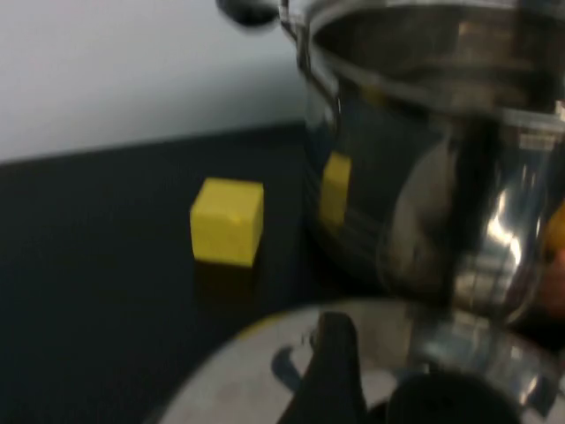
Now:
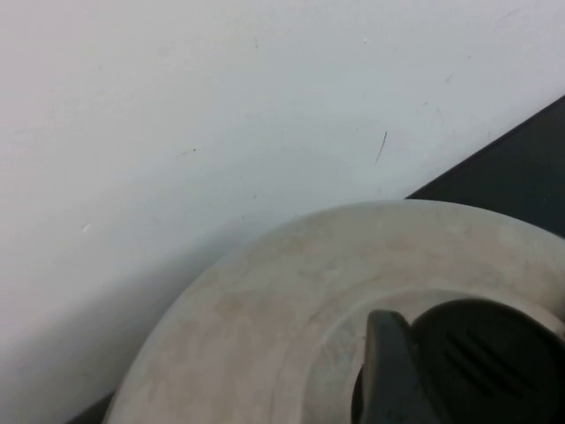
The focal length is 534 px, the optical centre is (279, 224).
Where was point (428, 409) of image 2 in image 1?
on the gripper
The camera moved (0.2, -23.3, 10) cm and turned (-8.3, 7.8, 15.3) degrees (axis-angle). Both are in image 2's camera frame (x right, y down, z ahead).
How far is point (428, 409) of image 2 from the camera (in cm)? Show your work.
In image 1: it moves with the camera, so can't triangulate
Estimated depth ≈ 7.5 cm
